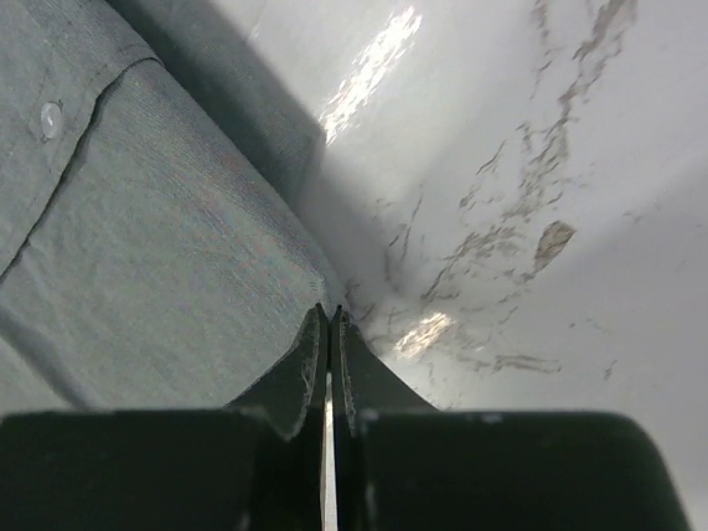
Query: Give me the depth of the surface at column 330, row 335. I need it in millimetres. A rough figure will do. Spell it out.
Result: One hundred twenty-two millimetres.
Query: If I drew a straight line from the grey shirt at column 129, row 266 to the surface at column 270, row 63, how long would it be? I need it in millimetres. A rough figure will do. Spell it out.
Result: Ninety-one millimetres.
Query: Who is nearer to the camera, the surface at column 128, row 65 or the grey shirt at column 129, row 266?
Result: The surface at column 128, row 65.
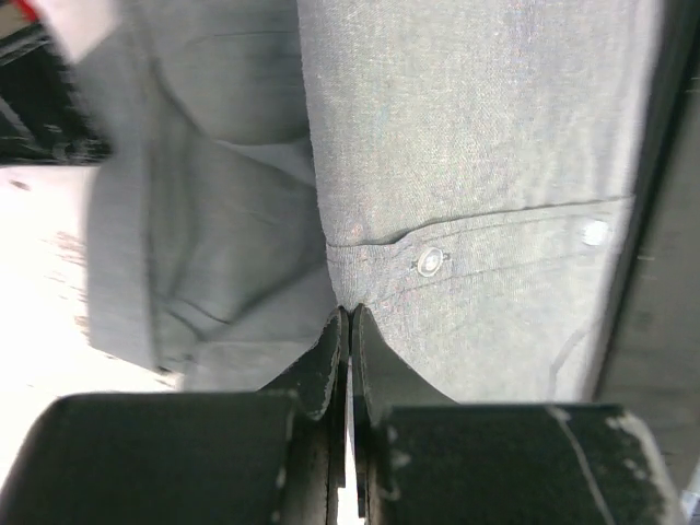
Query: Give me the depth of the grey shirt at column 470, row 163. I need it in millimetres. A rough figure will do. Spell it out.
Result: Two hundred twelve millimetres.
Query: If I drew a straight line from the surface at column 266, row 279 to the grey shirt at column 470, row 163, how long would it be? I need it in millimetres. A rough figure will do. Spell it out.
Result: One hundred twenty-two millimetres.
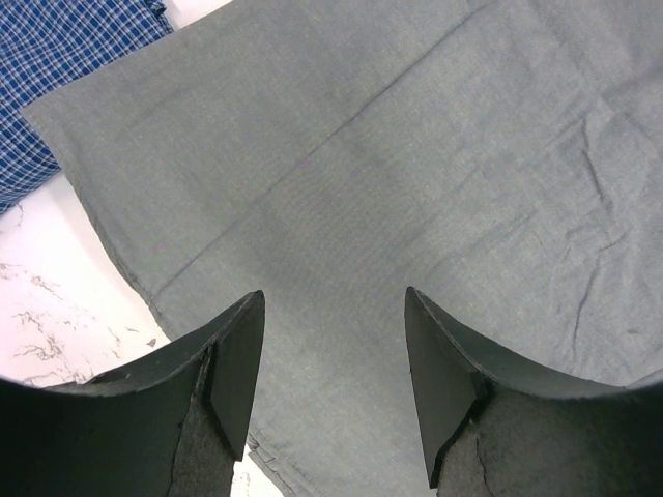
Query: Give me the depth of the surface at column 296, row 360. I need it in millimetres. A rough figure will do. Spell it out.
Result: Two hundred seventy-nine millimetres.
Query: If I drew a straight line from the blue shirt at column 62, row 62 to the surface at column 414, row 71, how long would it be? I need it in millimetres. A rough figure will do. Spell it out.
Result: Two hundred eight millimetres.
